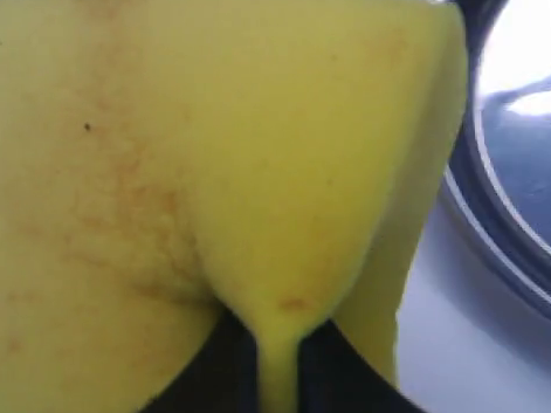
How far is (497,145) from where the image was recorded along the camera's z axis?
0.827 ft

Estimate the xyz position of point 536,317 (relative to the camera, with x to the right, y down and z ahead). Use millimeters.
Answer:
(107, 46, 240)

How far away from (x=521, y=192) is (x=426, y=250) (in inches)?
1.81

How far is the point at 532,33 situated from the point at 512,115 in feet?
0.124

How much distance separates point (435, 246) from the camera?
0.836 feet

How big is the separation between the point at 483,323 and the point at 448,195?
0.060 meters

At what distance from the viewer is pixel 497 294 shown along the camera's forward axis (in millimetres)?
245

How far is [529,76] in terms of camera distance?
0.254m

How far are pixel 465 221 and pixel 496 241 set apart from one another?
1.5 centimetres

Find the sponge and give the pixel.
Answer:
(130, 186)

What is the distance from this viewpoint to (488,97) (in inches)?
10.08

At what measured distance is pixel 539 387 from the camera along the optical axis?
0.772 ft

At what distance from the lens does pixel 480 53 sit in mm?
260

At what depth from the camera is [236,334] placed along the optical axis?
10.6 cm

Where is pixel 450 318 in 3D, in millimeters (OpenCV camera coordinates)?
(75, 48, 248)
